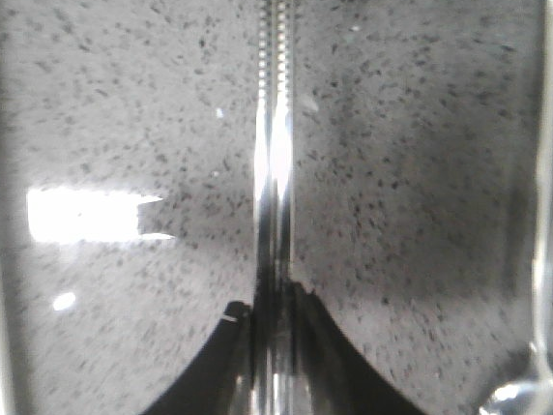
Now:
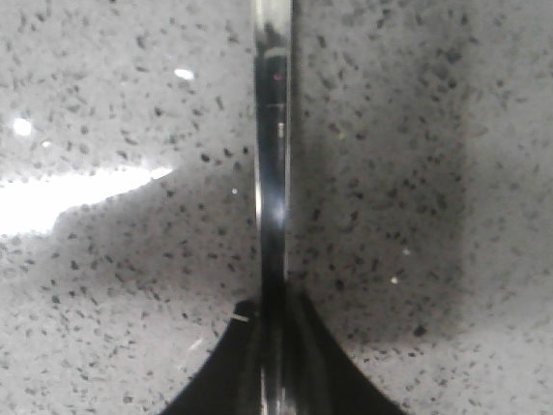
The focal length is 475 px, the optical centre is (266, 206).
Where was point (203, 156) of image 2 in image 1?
[503, 110]
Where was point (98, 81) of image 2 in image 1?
[444, 45]
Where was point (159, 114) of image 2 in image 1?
[480, 75]
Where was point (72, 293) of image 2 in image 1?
[374, 204]
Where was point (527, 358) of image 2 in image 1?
out of view
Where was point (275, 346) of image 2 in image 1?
on the gripper
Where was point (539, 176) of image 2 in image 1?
out of view
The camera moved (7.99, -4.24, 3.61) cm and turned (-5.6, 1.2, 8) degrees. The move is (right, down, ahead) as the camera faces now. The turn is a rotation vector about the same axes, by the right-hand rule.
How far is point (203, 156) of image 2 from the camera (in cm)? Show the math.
In image 1: (503, 110)
Lens distortion: small
With the camera's turn undone = (503, 110) rotated by (5.6, -1.2, -8) degrees = (478, 30)
Disparity in x = 478 - 203 = 275 px
Pixels from centre = 478 - 266 = 212 px
Depth = (focal length * move right - pixels from centre * move ahead) / disparity = (475 * 7.99 - 212 * 3.61) / 275 = (3795.25 - 765.32) / 275 = 3029.93 / 275 = 11.0 cm
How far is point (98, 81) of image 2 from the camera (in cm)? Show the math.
In image 1: (444, 45)
Lens distortion: small
With the camera's turn undone = (444, 45) rotated by (5.6, -1.2, -8) degrees = (412, -31)
Disparity in x = 412 - 98 = 314 px
Pixels from centre = 412 - 266 = 146 px
Depth = (focal length * move right - pixels from centre * move ahead) / disparity = (475 * 7.99 - 146 * 3.61) / 314 = (3795.25 - 527.06) / 314 = 3268.19 / 314 = 10.4 cm
